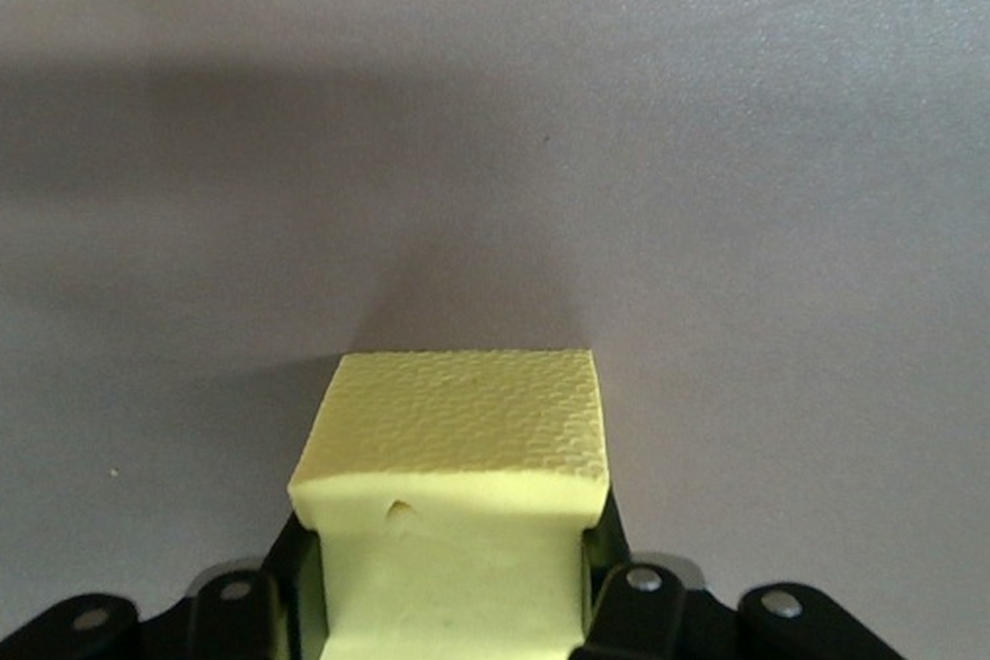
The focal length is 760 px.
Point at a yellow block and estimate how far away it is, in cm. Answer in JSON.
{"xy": [450, 485], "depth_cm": 12.8}
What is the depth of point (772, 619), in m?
0.10
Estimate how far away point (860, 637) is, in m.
0.10
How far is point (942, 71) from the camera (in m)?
0.17
